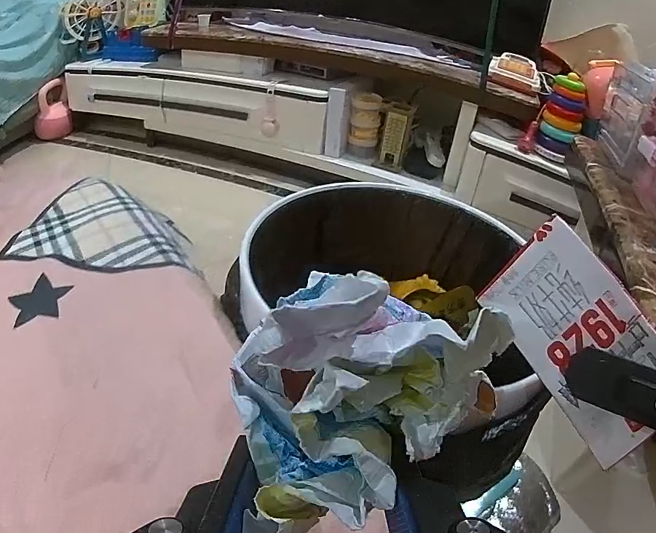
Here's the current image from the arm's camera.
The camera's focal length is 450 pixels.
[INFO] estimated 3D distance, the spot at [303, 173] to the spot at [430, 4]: 0.66 meters
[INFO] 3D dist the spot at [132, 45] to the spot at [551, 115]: 1.42 meters
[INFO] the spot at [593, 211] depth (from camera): 0.60 meters
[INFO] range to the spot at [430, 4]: 1.11 meters
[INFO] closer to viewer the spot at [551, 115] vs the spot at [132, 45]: the spot at [551, 115]
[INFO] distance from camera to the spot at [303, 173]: 1.38 meters
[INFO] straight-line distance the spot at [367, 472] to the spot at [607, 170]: 0.78 meters
